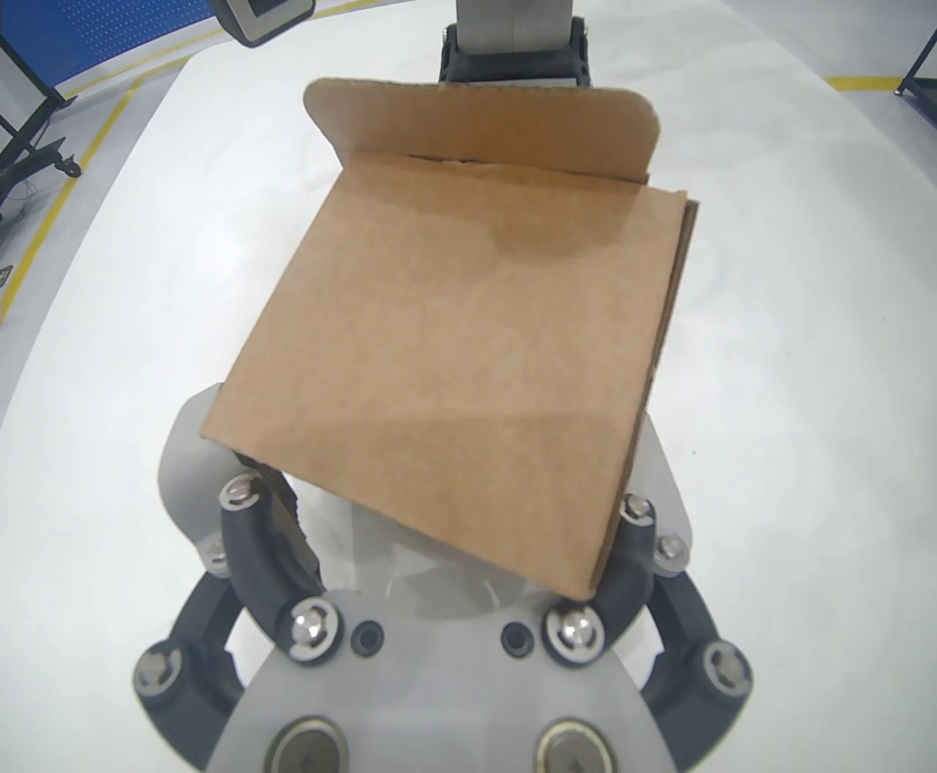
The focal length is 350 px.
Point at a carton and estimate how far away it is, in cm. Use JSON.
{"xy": [450, 355], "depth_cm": 6.8}
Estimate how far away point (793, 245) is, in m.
0.17
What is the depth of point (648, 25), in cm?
29.2
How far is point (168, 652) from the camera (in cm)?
6.2
